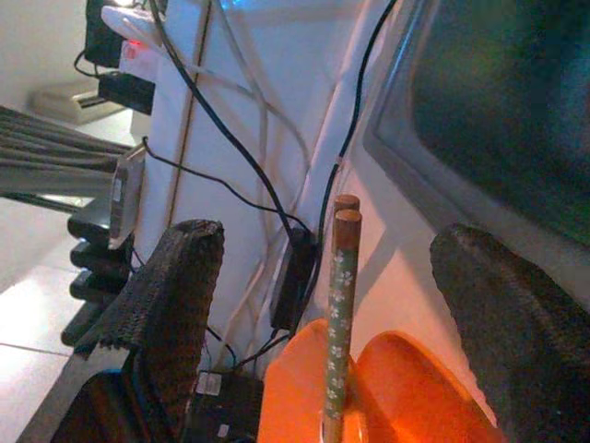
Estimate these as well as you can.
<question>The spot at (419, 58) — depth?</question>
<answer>34 cm</answer>
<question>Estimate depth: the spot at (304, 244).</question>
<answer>48 cm</answer>
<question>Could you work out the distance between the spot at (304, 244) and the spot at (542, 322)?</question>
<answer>41 cm</answer>
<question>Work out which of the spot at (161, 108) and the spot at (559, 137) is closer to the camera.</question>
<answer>the spot at (559, 137)</answer>
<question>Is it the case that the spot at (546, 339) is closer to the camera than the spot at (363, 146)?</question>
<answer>yes</answer>
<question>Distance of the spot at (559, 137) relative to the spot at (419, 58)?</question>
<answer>14 cm</answer>
